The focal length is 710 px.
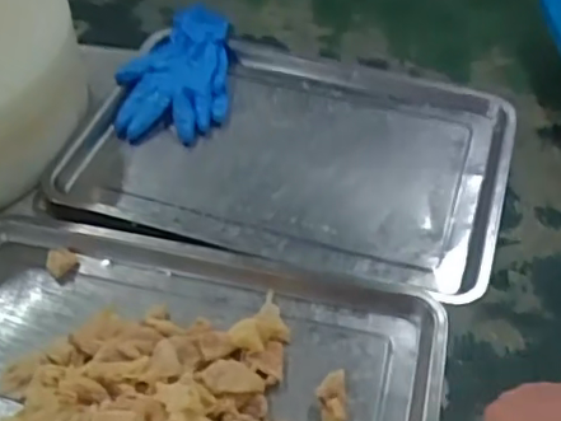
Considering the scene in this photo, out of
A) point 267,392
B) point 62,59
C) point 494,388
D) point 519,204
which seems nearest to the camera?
point 267,392

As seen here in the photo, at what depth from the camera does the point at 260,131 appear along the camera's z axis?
35.87 inches

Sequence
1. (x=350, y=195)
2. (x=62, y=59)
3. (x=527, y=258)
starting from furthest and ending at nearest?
(x=527, y=258), (x=62, y=59), (x=350, y=195)

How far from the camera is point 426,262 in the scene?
0.748 m

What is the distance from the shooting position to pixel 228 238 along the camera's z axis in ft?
2.469

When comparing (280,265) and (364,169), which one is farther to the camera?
(364,169)

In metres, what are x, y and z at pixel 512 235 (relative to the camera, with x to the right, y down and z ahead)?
(0.640, 0.071, 1.957)

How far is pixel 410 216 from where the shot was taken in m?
0.788

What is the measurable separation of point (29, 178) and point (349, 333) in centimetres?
39.0

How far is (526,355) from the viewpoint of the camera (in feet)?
5.183

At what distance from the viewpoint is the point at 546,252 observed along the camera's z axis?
6.341 feet

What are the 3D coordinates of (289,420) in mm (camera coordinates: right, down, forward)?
(8, 184, 616)

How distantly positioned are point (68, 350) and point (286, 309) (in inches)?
8.20

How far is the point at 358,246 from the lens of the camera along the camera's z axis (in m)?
0.766

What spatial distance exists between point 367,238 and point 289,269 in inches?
4.16

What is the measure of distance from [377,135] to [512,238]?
1.173 meters

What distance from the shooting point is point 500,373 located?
154.3 centimetres

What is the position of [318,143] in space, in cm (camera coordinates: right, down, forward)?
(4.9, -8.5, 90.6)

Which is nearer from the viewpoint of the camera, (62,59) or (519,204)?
(62,59)

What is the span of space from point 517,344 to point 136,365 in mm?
1215

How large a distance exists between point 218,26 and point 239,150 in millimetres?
247

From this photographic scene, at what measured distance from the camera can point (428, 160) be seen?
844 millimetres

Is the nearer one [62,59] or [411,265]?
[411,265]
